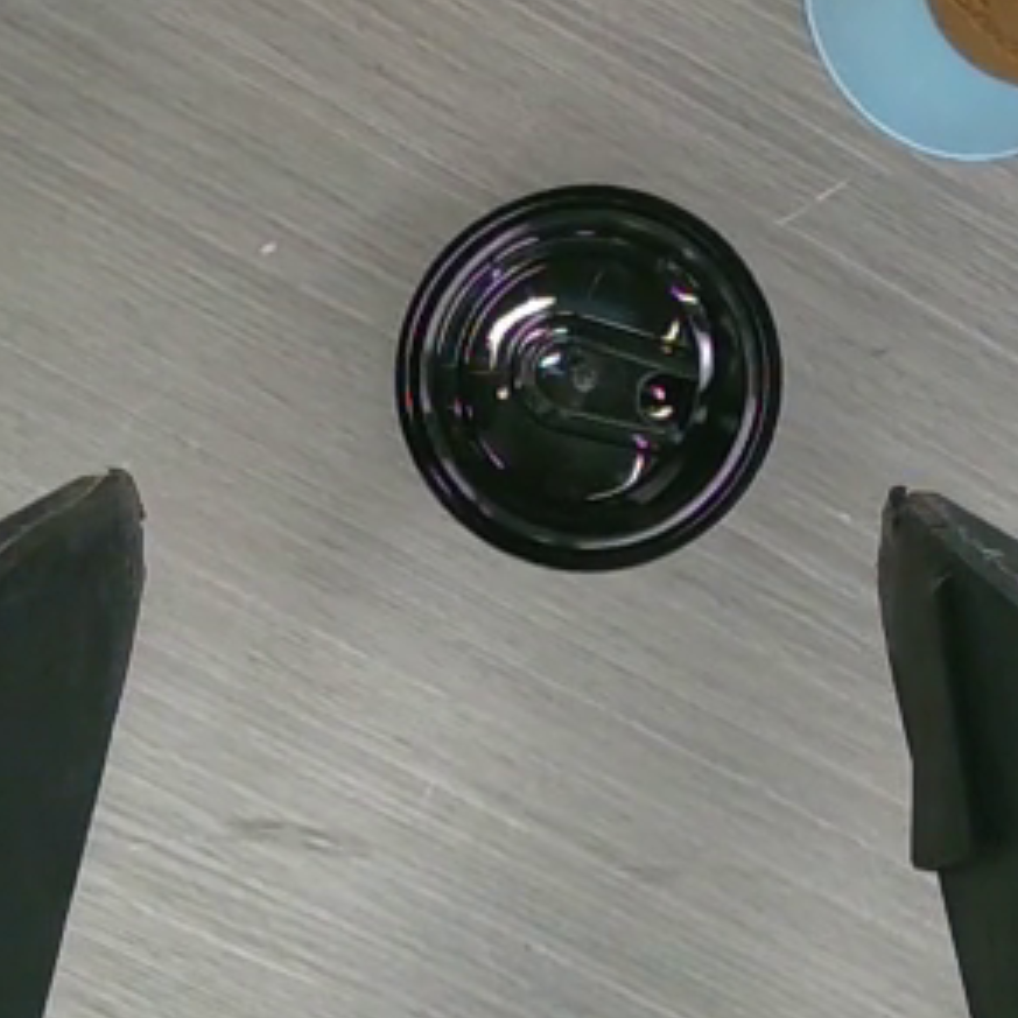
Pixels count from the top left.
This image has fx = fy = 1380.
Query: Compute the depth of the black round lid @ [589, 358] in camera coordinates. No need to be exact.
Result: 0.33 metres
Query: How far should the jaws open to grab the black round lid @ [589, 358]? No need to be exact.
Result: 0.09 metres
